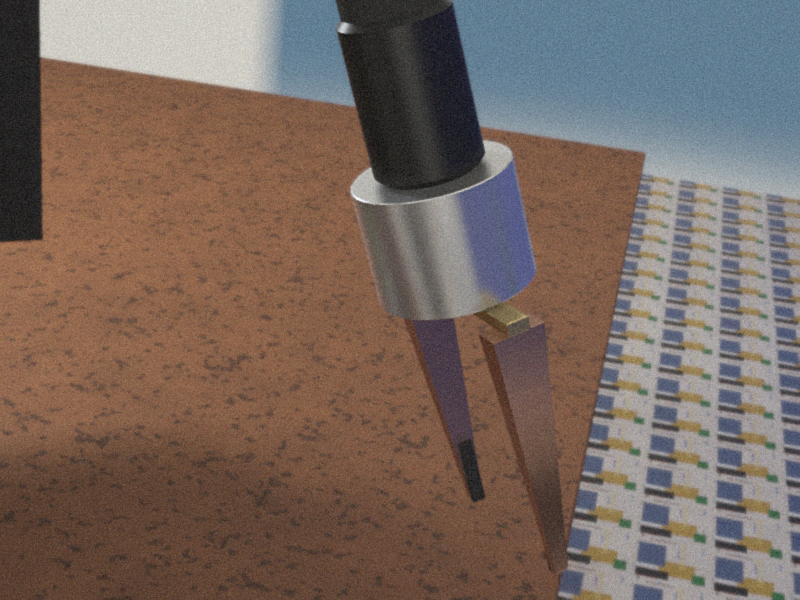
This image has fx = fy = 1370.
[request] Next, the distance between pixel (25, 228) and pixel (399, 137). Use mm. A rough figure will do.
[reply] 720 millimetres.
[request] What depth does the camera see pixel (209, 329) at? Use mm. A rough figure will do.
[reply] 1353 millimetres.
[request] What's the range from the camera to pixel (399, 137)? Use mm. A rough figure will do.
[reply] 504 millimetres.
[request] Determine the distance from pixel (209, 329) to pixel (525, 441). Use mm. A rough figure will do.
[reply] 856 millimetres.
